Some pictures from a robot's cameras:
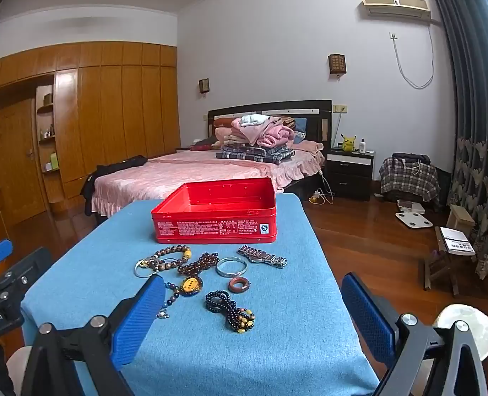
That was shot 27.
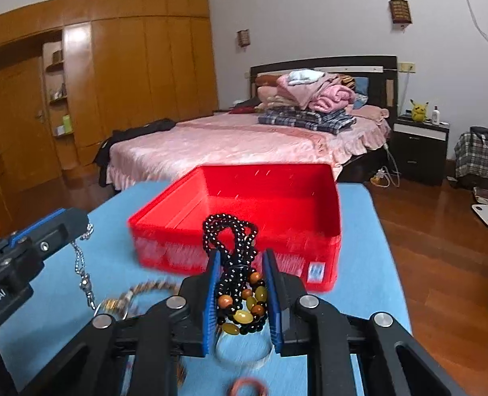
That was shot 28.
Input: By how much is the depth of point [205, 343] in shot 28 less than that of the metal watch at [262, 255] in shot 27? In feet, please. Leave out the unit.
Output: 0.9
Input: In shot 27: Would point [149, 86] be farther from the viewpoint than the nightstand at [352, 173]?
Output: Yes.
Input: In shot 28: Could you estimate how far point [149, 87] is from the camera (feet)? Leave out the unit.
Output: 9.7
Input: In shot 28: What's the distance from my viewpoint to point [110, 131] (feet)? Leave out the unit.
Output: 9.1
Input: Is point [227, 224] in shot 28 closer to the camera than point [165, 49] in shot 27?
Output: Yes.
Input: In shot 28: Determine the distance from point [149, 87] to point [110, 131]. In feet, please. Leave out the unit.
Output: 2.6
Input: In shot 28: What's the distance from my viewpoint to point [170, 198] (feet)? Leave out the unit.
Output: 1.2
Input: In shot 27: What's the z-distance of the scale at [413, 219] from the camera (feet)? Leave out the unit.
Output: 4.6
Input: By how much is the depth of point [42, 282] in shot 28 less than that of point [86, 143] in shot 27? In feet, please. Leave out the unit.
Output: 7.4
